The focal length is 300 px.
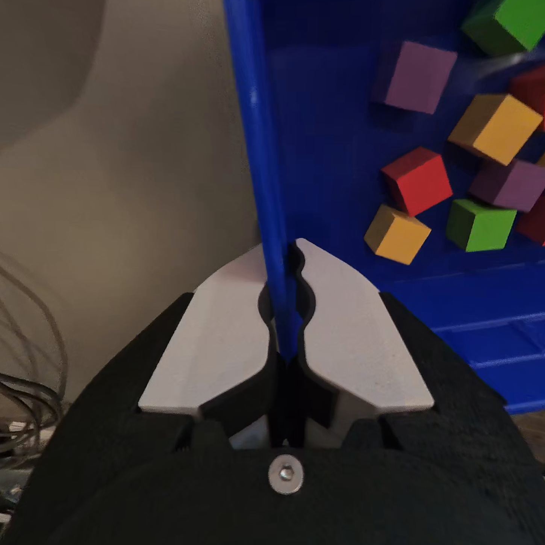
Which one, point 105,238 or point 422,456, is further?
point 105,238

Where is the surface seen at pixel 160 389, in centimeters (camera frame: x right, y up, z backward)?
(-2.4, -2.6, -6.9)

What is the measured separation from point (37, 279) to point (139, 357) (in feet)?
0.591

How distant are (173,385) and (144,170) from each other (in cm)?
14.4

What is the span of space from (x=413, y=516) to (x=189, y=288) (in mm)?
192

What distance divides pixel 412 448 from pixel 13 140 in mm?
220

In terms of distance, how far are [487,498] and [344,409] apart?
1.08 inches

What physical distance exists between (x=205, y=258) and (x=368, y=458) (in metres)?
0.172

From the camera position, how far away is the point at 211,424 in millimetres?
61

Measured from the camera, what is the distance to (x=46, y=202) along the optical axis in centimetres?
18.2

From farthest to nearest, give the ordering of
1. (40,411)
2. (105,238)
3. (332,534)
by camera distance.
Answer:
(40,411) > (105,238) > (332,534)

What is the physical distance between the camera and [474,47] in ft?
0.448

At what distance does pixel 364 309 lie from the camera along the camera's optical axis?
0.286ft

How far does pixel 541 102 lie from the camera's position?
0.131 metres

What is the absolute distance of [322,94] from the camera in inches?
5.80

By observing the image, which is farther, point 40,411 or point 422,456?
point 40,411

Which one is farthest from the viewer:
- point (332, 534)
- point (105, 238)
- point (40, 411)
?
point (40, 411)

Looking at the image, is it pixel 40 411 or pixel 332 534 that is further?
pixel 40 411

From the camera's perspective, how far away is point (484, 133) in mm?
136

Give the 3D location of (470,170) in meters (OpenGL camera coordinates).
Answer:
(0.113, 0.058, -0.165)

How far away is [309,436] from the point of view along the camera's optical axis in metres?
0.122

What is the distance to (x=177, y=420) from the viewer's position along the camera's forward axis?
0.207 feet

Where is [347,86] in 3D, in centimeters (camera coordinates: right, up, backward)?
(3.7, 9.2, -14.5)
